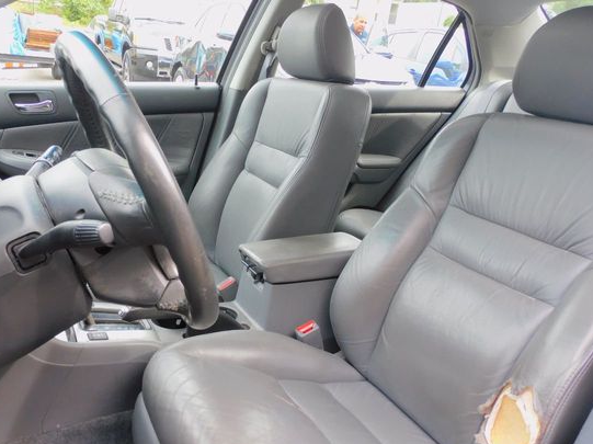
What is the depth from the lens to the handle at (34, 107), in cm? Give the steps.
Edge pixels: (16, 109), (53, 105)
Actual span parallel to the image plane ~ 10.4 cm
Span in the image = sqrt((53 - 16)**2 + (109 - 105)**2) = 37 px
Focal length ~ 570 px
Distance = focal length * actual span / span in the image = 570 * 10.4 / 37 = 160.2 cm
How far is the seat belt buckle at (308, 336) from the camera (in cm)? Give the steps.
Edge pixels: (294, 335), (322, 335)
Actual span parallel to the image plane ~ 6.1 cm
Span in the image = 322 - 294 = 28 px
Distance = focal length * actual span / span in the image = 570 * 6.1 / 28 = 124.2 cm
